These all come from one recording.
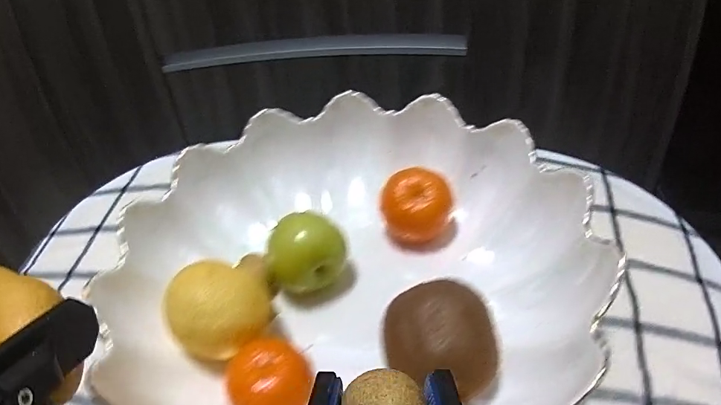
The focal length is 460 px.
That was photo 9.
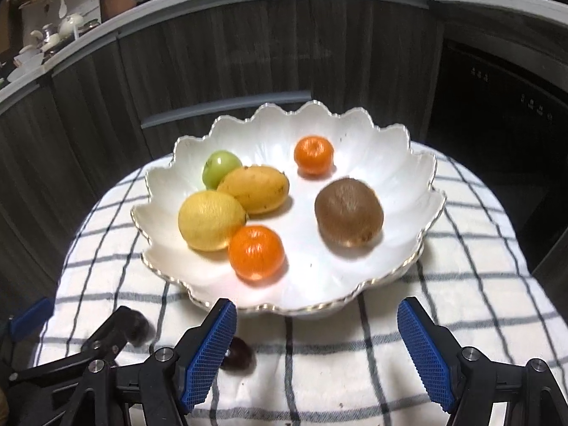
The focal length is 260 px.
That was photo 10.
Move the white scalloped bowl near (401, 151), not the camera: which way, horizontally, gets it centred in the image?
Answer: left
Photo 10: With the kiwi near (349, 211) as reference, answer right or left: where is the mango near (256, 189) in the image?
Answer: left
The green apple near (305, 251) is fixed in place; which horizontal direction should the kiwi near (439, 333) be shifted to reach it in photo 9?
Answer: left
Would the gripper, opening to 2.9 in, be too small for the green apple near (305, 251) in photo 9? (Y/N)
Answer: N
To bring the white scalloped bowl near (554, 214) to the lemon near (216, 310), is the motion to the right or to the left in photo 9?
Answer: left
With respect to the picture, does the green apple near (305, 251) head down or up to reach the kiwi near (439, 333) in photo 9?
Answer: down
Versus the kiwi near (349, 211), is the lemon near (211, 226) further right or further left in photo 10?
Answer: left
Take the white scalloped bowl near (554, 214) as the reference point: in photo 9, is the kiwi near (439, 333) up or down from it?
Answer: down
